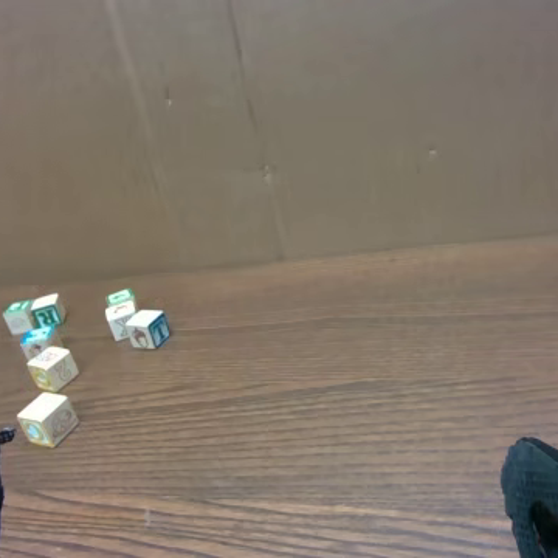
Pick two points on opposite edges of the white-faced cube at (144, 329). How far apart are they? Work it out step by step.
Real size ≈ 4.2 cm
Edges: (127, 329), (169, 329)
Size in pixels = 169 − 127 = 42 px
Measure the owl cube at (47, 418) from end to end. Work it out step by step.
Real size ≈ 3.8 cm
Edges: (32, 403), (65, 436)
Size in pixels = √((65 − 32)² + (436 − 403)²) = 47 px
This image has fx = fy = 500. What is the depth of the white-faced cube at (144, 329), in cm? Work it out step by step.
Distance from the camera = focal length × real size ÷ size in pixels = 500 × 4.2 ÷ 42 = 50.0 cm
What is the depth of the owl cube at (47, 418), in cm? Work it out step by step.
Distance from the camera = focal length × real size ÷ size in pixels = 500 × 3.8 ÷ 47 = 40.4 cm
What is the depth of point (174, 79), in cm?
58.6
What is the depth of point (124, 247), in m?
0.715
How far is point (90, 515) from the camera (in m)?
0.334
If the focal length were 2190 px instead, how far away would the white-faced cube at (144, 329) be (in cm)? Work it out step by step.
Distance from the camera = focal length × real size ÷ size in pixels = 2190 × 4.2 ÷ 42 = 219.0 cm
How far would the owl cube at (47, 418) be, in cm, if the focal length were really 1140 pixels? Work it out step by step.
Distance from the camera = focal length × real size ÷ size in pixels = 1140 × 3.8 ÷ 47 = 92.2 cm
